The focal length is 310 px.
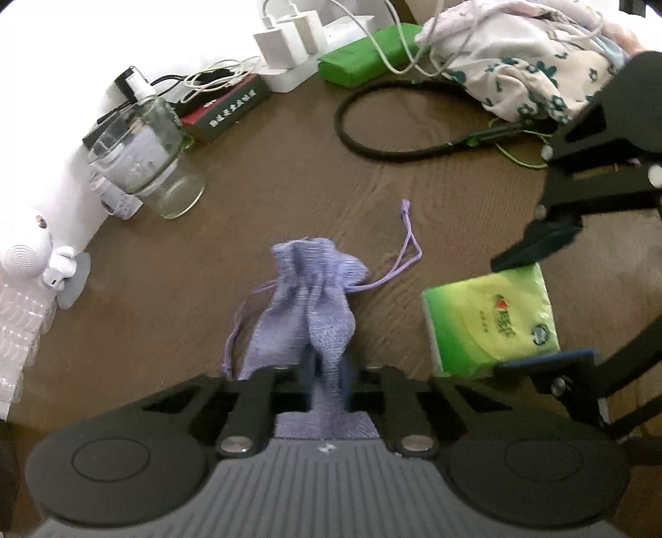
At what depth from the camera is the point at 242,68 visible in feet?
1.10

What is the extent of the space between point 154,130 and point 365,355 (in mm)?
238

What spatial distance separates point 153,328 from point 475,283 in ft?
0.78

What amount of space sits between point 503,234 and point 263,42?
339mm

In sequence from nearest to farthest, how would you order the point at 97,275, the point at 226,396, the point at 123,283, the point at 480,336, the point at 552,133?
the point at 226,396, the point at 480,336, the point at 552,133, the point at 123,283, the point at 97,275

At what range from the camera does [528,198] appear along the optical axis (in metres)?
0.18

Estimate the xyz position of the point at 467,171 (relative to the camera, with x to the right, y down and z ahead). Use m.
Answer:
(0.104, -0.081, 0.207)

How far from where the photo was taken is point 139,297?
24.8 centimetres

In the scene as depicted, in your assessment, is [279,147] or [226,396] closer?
[226,396]

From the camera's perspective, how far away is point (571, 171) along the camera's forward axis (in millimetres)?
98

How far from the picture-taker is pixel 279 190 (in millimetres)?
251

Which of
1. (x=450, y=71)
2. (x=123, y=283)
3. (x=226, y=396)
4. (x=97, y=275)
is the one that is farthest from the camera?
(x=97, y=275)

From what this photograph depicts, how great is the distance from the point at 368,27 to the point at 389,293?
427mm

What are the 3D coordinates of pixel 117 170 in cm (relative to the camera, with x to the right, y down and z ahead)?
(-17.9, -9.2, 20.6)

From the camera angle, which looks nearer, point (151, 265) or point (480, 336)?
point (480, 336)

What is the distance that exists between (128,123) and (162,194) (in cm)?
10.0

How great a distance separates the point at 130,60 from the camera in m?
0.26

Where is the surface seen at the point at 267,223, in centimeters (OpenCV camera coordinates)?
(-4.9, -4.3, 23.8)

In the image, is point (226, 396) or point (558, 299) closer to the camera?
point (226, 396)

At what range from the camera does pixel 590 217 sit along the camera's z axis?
0.16 metres

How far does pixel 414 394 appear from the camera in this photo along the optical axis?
84mm

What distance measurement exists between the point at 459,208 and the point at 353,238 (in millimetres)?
77

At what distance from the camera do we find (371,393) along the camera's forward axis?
0.09 metres
